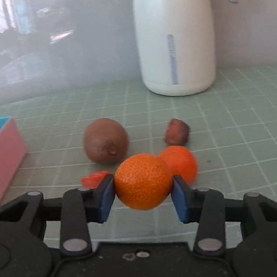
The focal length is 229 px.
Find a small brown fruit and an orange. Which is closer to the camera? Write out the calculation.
Small brown fruit: pixel (177, 132), depth: about 23.9 cm
Orange: pixel (142, 181), depth: about 11.5 cm
Depths: 11.5 < 23.9
Answer: orange
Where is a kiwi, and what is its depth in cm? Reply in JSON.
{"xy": [106, 141], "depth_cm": 22.2}
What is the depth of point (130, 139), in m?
0.279
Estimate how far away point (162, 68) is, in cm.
33.2
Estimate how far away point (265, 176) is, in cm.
19.5
